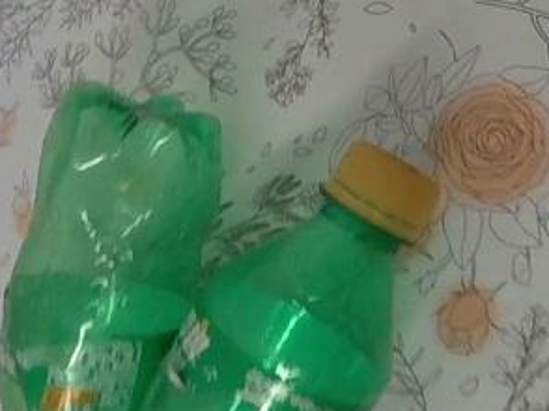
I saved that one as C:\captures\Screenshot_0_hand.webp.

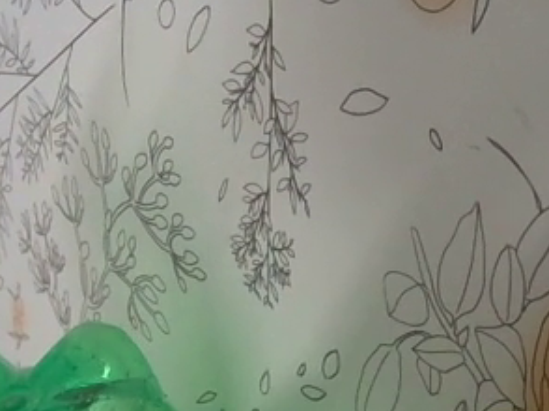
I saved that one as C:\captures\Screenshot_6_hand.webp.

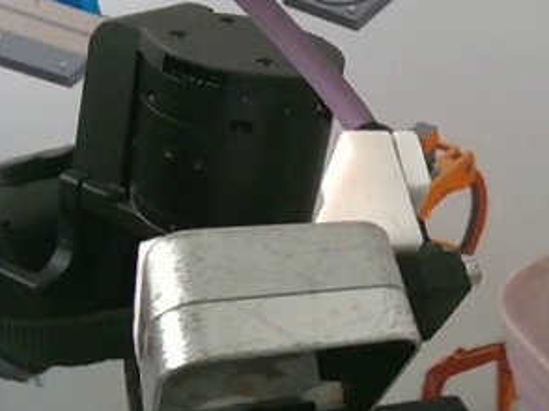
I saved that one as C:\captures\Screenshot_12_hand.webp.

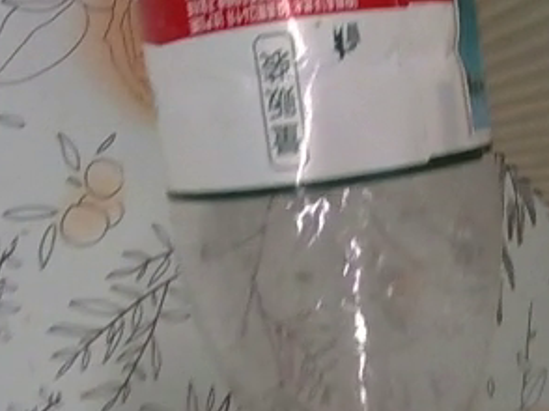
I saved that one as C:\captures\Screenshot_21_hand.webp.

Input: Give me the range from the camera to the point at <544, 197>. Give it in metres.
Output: 0.196m
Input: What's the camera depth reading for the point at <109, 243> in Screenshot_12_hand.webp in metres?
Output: 0.235m
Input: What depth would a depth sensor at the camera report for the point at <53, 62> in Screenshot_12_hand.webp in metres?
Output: 0.668m
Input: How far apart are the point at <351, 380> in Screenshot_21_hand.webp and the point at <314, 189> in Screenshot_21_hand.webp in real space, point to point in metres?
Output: 0.033m
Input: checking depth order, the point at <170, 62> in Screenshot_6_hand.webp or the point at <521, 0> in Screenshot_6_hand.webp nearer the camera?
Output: The point at <521, 0> in Screenshot_6_hand.webp
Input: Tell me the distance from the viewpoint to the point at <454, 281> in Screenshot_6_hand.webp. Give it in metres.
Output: 0.105m
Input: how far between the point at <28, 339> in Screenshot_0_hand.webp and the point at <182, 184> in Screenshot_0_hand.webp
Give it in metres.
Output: 0.067m
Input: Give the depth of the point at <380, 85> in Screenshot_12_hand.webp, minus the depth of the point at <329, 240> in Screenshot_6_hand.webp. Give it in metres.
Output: 0.573m
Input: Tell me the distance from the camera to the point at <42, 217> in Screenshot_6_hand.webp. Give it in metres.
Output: 0.219m
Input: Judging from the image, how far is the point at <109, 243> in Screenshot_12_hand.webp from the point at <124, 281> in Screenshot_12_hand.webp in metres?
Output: 0.014m
